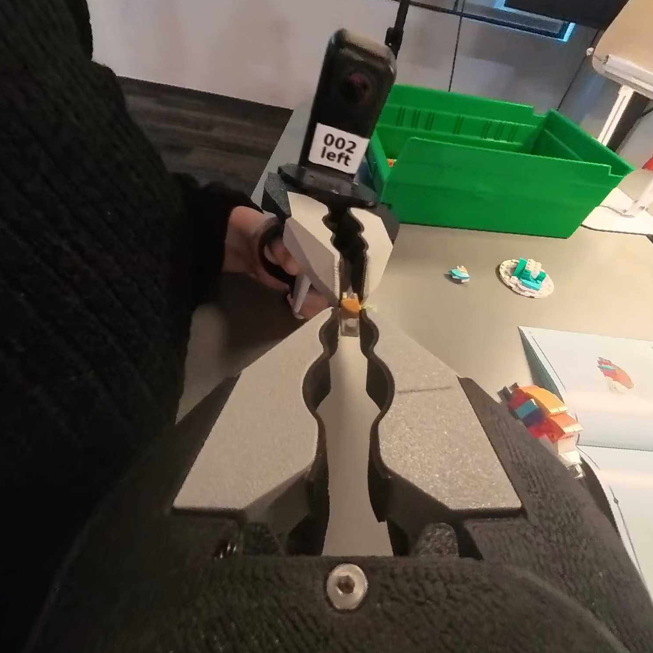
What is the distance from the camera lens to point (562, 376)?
28.6 cm

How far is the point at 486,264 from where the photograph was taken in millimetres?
411

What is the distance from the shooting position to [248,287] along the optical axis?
1.124 feet

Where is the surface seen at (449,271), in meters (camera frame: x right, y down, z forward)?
(0.140, -0.060, 0.392)

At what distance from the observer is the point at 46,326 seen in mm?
132

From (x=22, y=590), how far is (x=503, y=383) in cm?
31.5

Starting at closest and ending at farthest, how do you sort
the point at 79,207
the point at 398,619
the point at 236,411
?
the point at 398,619
the point at 236,411
the point at 79,207

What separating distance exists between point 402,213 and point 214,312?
263 millimetres

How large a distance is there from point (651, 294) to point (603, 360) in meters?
0.18

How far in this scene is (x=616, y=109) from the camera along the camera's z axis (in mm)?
555

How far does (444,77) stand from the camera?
2524mm

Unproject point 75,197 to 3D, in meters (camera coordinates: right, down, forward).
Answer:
(-0.105, -0.053, 0.159)

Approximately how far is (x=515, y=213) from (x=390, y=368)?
43.8 centimetres

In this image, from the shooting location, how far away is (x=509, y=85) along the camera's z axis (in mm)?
2485

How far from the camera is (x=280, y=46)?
99.21 inches

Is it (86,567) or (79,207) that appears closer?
(86,567)

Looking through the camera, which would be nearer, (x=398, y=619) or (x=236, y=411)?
(x=398, y=619)

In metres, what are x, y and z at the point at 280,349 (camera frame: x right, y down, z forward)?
(-0.014, 0.007, 0.109)

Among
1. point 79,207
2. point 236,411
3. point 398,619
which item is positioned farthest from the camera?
point 79,207

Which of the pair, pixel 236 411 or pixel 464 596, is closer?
pixel 464 596

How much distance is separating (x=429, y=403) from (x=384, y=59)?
0.22 meters

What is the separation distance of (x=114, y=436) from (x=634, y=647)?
0.18 meters

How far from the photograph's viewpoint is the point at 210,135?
2373 millimetres
